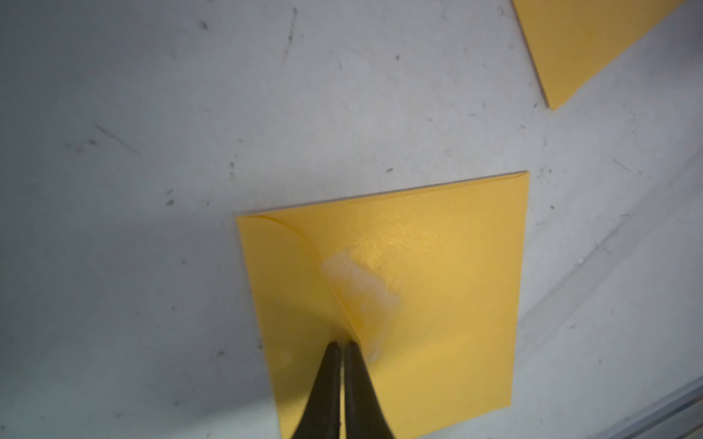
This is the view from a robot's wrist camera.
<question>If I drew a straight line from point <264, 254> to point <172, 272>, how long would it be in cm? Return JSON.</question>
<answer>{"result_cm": 2.7}</answer>
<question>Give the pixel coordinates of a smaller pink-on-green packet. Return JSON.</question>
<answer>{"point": null}</answer>
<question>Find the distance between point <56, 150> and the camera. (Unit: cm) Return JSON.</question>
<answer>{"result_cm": 6.1}</answer>
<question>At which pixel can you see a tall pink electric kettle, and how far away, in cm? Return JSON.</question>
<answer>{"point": null, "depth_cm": null}</answer>
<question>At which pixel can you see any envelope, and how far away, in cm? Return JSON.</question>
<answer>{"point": [437, 304], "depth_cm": 9.5}</answer>
